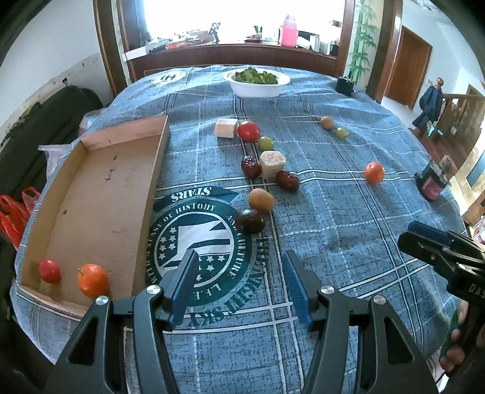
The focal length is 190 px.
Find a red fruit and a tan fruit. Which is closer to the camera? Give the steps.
Red fruit: pixel (248, 130), depth: about 25.7 cm
Tan fruit: pixel (261, 200), depth: about 18.7 cm
Compare the depths: 18.7 < 25.7
Closer: tan fruit
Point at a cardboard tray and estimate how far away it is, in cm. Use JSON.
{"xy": [95, 211], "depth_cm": 19.4}
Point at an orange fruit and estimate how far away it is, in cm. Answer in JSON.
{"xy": [374, 170], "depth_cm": 20.9}
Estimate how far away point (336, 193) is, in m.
0.21
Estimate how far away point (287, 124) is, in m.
0.30
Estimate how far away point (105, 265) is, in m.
0.15
